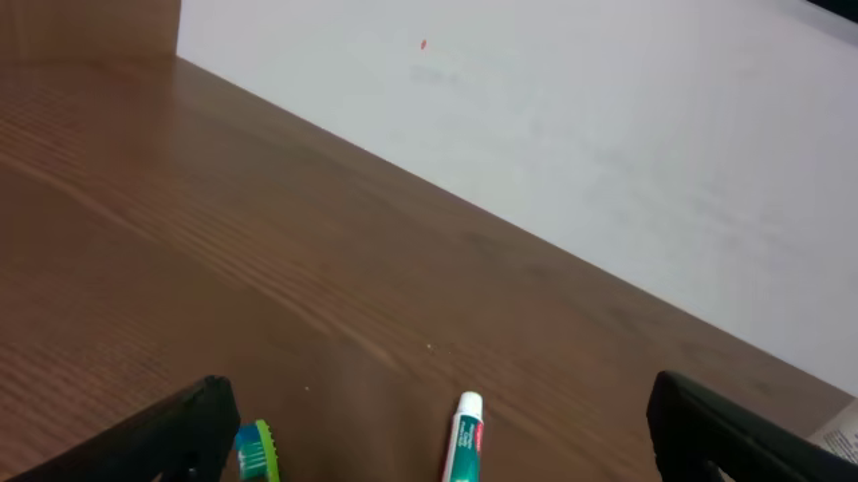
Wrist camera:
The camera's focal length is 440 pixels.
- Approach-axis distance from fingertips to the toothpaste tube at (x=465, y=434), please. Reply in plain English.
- The forward distance from the fingertips along the approach axis to the toothpaste tube at (x=465, y=434) is 12.3 cm.
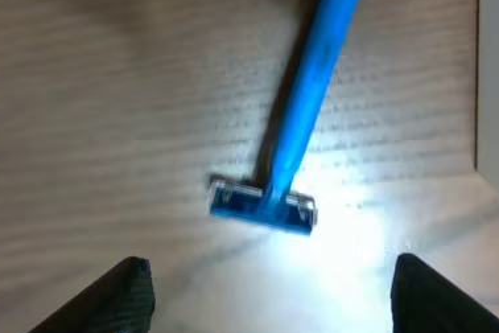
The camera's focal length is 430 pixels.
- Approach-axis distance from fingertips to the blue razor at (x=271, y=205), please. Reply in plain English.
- The forward distance from the fingertips along the approach axis to the blue razor at (x=271, y=205) is 5.5 cm.
